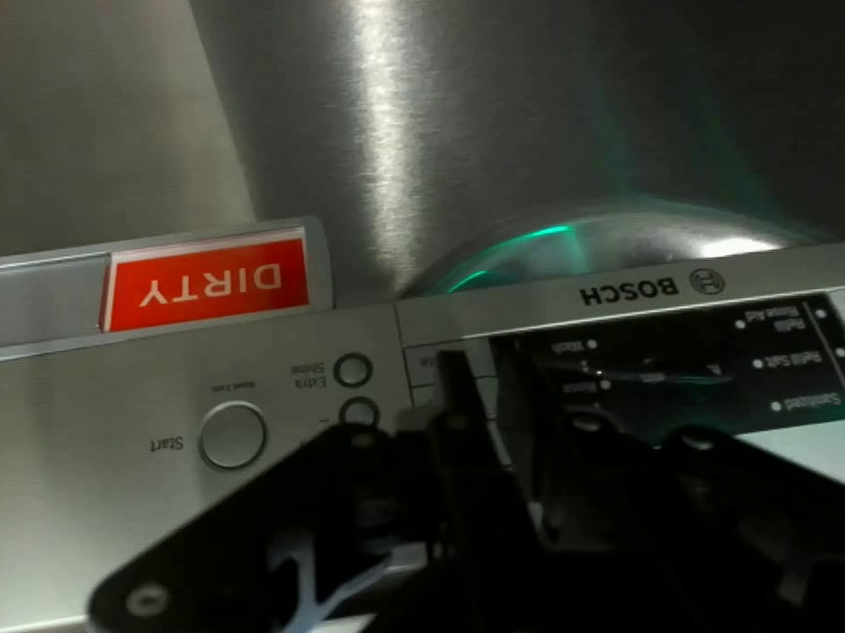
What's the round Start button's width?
Probably around 2 centimetres.
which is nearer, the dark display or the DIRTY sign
The dark display is closest.
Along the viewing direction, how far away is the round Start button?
About 21 centimetres from the camera.
